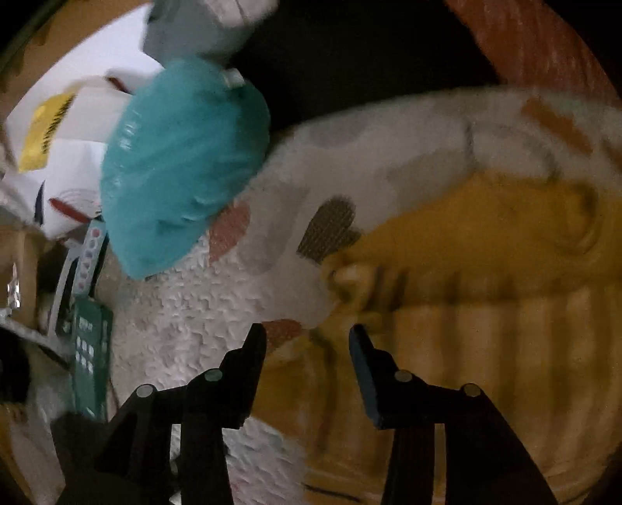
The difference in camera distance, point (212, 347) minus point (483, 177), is 0.118 metres.
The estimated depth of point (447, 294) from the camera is 0.136 metres.
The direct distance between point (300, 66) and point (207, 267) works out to 0.311 metres.
